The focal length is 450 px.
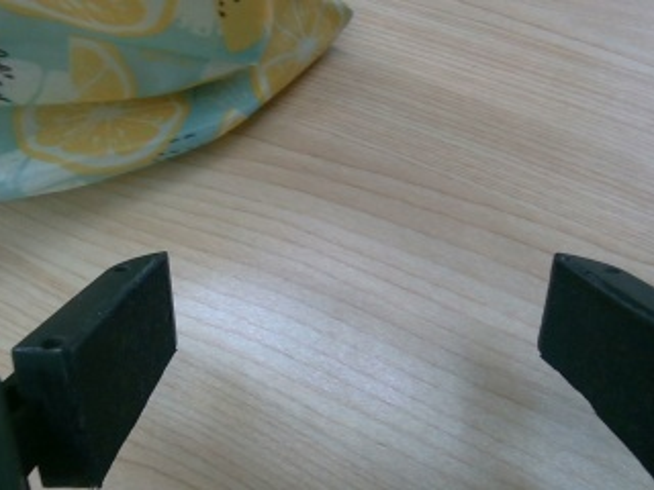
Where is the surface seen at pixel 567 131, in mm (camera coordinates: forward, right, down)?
(152, 82, -39)

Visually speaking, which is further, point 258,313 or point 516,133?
point 516,133

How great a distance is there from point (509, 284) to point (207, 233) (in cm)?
9.2

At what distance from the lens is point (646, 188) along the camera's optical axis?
0.14m

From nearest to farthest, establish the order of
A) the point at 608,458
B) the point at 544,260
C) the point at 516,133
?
the point at 608,458 → the point at 544,260 → the point at 516,133

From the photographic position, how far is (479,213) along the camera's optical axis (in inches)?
5.49

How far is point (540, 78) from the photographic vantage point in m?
0.16

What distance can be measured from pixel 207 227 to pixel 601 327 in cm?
10.9

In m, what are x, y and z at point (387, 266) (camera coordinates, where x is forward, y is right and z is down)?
(0.133, 0.018, 0.006)

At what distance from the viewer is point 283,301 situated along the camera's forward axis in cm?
13.0

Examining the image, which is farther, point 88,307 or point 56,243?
point 56,243

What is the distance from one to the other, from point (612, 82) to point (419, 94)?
0.226 ft

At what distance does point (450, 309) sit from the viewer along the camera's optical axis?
0.414 feet

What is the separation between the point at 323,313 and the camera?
128 millimetres

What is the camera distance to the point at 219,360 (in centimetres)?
12.3

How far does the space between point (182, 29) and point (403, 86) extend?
0.261 ft

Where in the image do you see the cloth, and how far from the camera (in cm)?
(70, 92), 11.7 cm

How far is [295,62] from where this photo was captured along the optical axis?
6.26 inches
